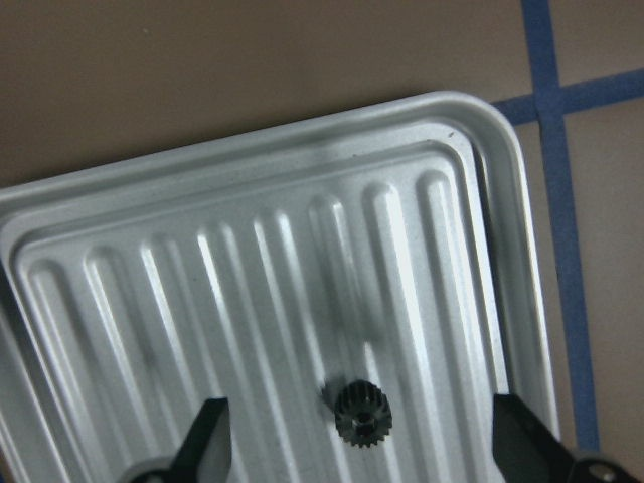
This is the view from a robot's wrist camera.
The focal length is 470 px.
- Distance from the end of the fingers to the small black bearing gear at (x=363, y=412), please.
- around 1.6 cm
